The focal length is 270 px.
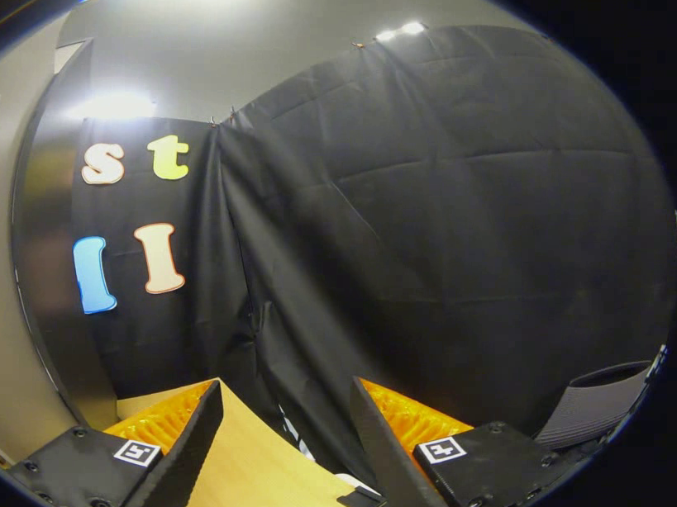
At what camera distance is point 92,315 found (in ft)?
1.832

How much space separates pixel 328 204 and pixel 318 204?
0.033 m

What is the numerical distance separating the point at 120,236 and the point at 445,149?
1.041m

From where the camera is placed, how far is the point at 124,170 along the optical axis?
2.378 feet

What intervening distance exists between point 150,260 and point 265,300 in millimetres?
474

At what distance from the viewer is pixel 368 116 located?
0.623 meters

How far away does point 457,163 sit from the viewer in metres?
0.507

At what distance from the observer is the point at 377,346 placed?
0.663m

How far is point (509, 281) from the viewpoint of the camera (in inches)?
18.09

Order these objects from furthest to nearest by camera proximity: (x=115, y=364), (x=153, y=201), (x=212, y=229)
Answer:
1. (x=212, y=229)
2. (x=153, y=201)
3. (x=115, y=364)

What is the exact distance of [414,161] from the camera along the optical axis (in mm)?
565

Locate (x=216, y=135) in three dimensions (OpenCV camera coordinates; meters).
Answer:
(-0.557, -0.682, 1.077)

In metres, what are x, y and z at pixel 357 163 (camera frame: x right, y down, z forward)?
(0.058, -0.267, 0.654)

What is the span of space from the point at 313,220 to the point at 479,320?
521 millimetres

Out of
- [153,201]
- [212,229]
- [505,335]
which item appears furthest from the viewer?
[212,229]

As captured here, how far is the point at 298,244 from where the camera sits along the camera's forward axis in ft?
2.630

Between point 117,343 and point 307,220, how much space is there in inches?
31.97

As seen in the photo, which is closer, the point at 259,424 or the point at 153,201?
the point at 259,424

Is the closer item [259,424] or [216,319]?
[259,424]

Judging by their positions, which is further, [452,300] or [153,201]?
[153,201]

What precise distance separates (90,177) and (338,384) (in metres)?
1.194

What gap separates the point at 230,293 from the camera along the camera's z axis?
3.093 ft

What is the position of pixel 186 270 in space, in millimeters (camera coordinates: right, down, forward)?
(-586, 68, 896)
